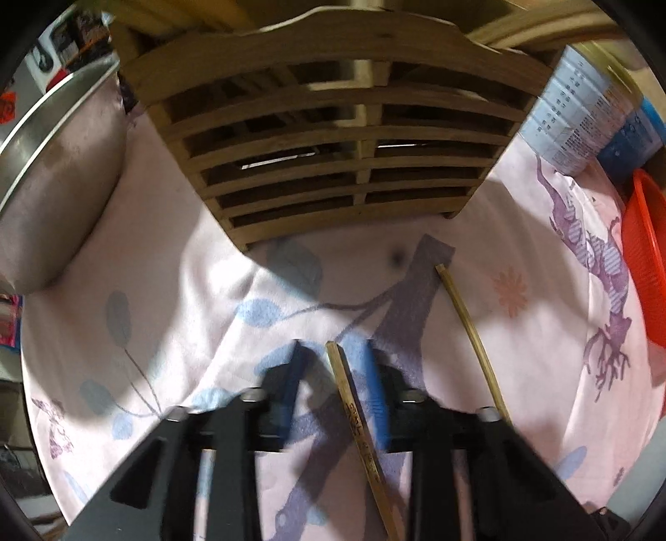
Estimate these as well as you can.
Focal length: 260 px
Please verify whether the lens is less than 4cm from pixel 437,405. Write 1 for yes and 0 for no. 0
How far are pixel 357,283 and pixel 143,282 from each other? 13.6cm
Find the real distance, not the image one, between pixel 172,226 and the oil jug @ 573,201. I don't see an oil jug.
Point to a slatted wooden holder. 333,137
